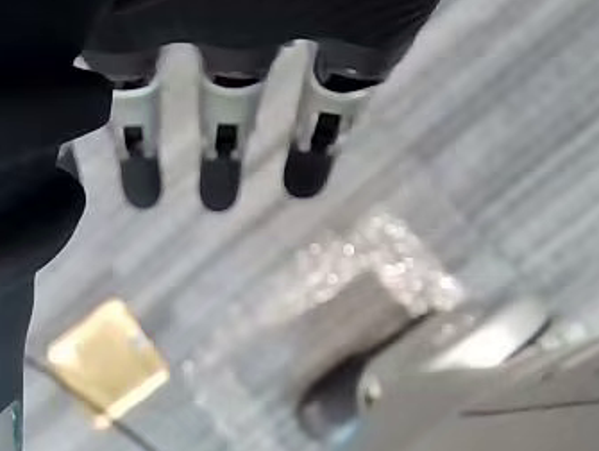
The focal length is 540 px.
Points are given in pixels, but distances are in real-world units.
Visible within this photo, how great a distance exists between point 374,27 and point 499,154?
1.893ft

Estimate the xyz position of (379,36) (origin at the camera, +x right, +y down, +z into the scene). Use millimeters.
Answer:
(13, -32, 99)

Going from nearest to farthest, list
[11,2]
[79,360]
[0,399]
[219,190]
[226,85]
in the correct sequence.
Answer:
[11,2], [0,399], [226,85], [219,190], [79,360]

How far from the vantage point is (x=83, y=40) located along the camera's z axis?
5.3cm

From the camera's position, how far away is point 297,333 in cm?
58.3

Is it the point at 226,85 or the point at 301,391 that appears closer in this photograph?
the point at 226,85

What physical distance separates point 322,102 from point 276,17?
83mm

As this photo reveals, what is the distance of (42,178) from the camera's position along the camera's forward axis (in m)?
0.057

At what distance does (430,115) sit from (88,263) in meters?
0.412

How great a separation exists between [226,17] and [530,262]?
23.25 inches

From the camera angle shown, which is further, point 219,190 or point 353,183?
point 353,183

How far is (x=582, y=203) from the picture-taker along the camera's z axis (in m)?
0.622

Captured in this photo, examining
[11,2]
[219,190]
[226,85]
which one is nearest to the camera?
[11,2]

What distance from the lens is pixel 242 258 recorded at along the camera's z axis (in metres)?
0.601

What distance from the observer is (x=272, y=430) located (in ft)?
1.823

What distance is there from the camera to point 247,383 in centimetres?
56.7

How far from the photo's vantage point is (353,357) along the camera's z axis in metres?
0.592

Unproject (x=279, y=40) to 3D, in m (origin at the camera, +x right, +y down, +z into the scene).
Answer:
(-0.004, -0.030, 0.094)

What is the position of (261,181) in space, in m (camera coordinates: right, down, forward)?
(-0.044, -0.049, 0.618)

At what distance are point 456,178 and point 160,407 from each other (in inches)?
16.04

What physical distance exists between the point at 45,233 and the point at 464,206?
0.601m

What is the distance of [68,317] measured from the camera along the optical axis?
0.565 metres
